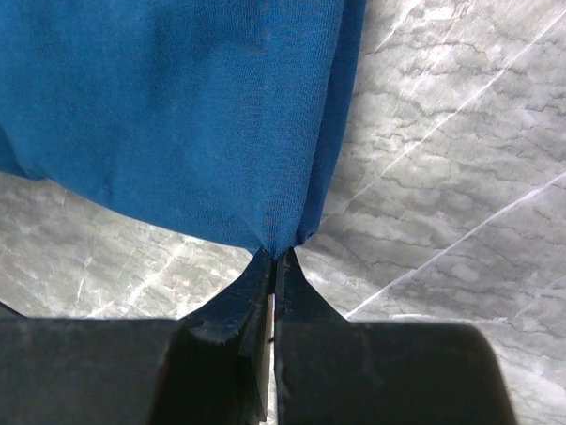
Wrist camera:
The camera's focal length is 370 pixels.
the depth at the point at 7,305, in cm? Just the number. 29.4
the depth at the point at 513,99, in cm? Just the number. 11.5
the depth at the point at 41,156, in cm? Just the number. 17.6
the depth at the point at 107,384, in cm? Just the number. 3.1
